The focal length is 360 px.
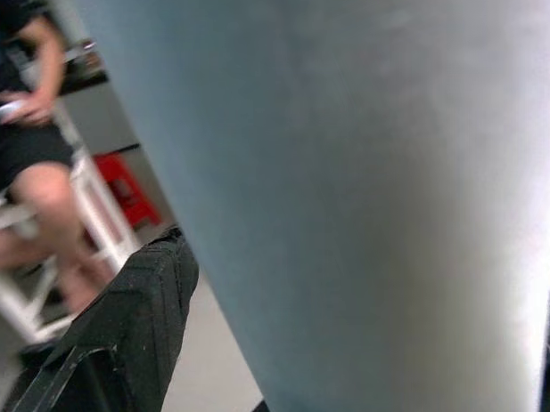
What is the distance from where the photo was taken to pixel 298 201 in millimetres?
36

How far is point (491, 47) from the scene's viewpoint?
60mm

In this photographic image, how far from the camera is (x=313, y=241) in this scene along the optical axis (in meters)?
0.036

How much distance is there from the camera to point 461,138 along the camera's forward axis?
3.7cm

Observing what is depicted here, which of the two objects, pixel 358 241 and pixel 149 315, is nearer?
pixel 358 241

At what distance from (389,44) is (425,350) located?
46 mm

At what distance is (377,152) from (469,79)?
34mm

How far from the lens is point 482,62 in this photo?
6.0cm

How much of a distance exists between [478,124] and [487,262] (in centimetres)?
3.4

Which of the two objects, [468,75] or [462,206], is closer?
[462,206]

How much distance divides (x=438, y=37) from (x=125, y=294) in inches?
2.84

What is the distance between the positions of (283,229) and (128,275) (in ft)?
0.162

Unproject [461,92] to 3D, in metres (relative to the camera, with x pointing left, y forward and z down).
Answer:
(-0.032, 0.061, -0.019)

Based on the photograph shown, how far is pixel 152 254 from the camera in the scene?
82mm

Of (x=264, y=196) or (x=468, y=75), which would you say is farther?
(x=468, y=75)

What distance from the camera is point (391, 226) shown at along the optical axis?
0.035m

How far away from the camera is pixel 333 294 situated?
0.127 feet

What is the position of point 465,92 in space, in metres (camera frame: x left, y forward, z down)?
(-0.033, 0.061, -0.019)

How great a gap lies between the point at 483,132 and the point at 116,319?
7.3cm

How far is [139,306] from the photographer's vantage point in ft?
0.220

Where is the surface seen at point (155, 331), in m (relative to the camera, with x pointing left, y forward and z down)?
(0.024, 0.072, 0.025)
